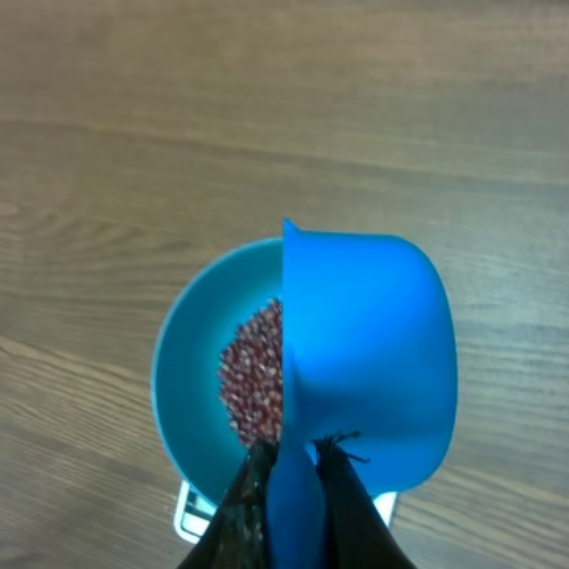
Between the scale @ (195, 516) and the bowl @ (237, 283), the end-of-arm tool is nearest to the bowl.
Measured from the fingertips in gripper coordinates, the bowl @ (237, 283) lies 0.051 m to the left, 0.073 m down and 0.241 m forward.
